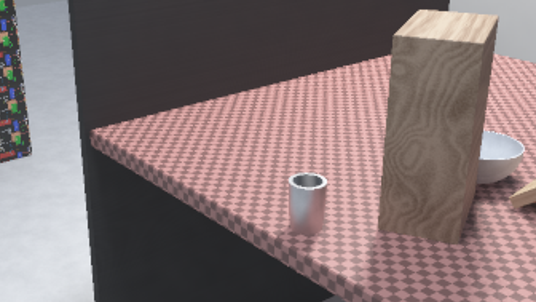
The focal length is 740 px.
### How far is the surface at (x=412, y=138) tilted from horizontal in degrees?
90

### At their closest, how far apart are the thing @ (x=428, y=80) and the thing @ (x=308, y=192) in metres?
0.067

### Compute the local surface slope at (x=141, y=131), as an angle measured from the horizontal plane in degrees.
0

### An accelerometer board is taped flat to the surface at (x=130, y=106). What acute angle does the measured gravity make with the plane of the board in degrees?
0

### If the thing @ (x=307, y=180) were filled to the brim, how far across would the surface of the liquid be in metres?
0.039

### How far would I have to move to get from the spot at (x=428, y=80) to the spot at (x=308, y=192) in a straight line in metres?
0.196

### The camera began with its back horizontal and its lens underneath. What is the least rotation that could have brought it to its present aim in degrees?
67

